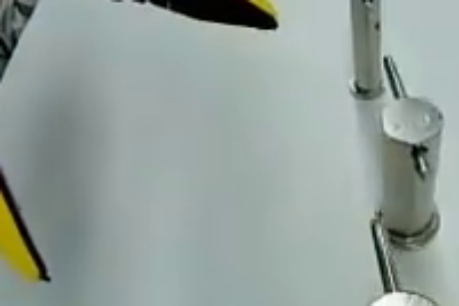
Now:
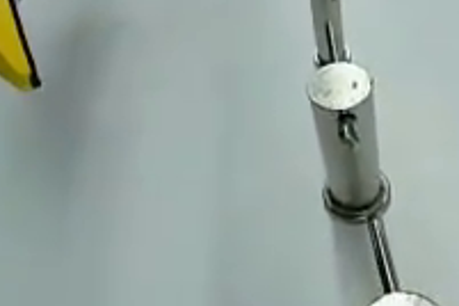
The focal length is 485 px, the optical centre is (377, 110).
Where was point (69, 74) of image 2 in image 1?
[88, 99]
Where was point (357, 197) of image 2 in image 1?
[408, 224]
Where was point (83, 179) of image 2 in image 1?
[113, 210]
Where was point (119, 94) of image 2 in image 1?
[145, 122]
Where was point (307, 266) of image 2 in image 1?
[360, 293]
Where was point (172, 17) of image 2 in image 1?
[193, 42]
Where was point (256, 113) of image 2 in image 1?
[293, 141]
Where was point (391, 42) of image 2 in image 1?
[421, 69]
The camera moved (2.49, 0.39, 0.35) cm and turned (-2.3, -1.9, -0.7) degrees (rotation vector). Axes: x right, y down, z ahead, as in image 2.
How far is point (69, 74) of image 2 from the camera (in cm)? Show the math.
Match in image 1: (88, 99)
Lens distortion: too large to triangulate
Depth ≈ 24.8 cm
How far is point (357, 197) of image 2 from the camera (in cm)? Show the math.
Match in image 1: (408, 224)
Lens distortion: small
With the camera's turn undone = (408, 224) rotated by (2.3, 1.9, 0.7) degrees = (423, 204)
Disparity in x = 423 - 357 = 66 px
Pixels from centre = 423 - 377 = 46 px
Depth = (focal length · move right - pixels from centre · move ahead) / disparity = (485 · 2.49 - 46 · 0.35) / 66 = (1207.65 - 16.1) / 66 = 1191.55 / 66 = 18.1 cm
